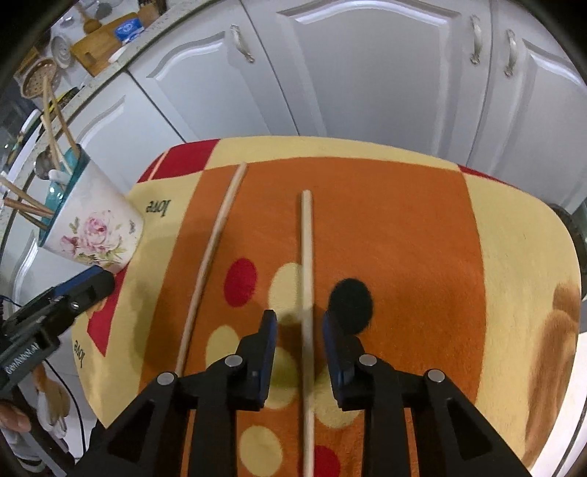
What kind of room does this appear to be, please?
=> A kitchen
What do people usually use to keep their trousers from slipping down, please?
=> A belt or braces
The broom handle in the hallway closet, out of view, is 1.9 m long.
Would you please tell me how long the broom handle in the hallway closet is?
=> The broom handle is 1.9 m long.
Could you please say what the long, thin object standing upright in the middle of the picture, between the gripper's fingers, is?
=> A thin wooden stick
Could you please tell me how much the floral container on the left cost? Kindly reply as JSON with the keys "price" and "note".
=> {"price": null, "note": "The price can't be told from the photo."}
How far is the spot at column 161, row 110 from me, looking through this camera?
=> 53.6 cm
